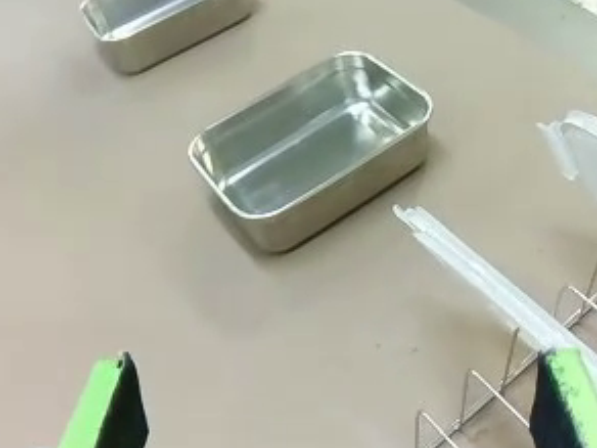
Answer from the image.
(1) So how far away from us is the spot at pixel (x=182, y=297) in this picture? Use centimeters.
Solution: 57.0 cm
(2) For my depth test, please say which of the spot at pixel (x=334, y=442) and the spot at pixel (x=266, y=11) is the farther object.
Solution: the spot at pixel (x=266, y=11)
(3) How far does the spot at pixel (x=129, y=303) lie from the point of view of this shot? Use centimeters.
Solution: 57.5 cm
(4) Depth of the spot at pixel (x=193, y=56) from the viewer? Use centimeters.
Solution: 78.5 cm
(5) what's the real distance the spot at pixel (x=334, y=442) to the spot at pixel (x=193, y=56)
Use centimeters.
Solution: 47.4 cm
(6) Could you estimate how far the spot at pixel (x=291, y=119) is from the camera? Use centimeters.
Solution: 65.1 cm
